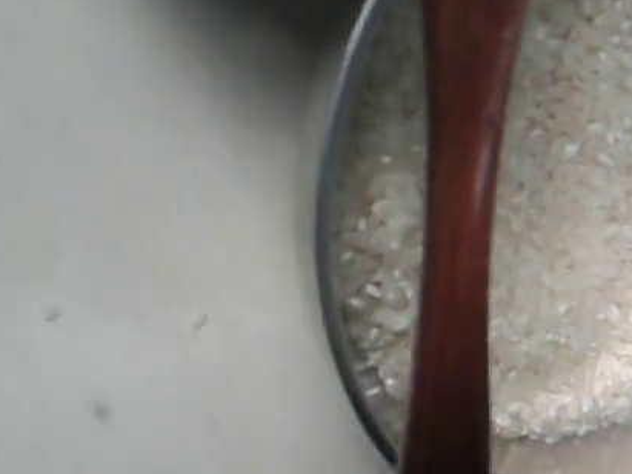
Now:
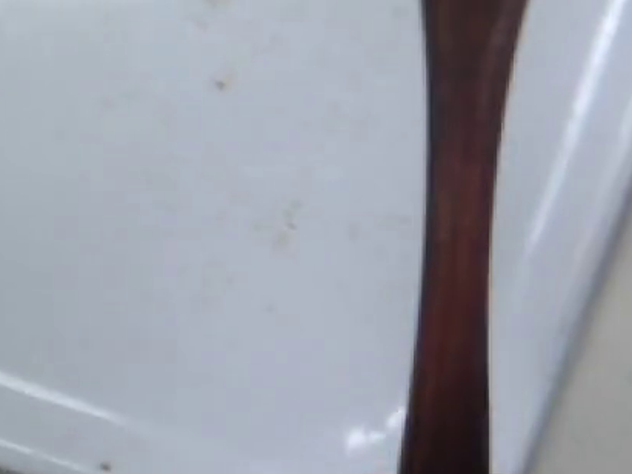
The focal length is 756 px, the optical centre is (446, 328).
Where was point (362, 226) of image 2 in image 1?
out of view
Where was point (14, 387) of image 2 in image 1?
out of view
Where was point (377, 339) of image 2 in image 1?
out of view
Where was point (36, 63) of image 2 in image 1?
out of view
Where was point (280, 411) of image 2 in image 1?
out of view
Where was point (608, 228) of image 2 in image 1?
out of view
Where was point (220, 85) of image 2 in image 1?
out of view
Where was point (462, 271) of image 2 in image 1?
moved
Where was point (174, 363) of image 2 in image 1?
out of view
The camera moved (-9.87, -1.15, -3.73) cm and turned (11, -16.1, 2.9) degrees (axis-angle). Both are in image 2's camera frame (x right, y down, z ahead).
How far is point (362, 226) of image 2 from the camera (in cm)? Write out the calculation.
Same point in image 1: out of view, so can't triangulate
Estimated depth ~ 19.3 cm
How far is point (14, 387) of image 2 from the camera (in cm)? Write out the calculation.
Same point in image 1: out of view, so can't triangulate
Estimated depth ~ 18.6 cm
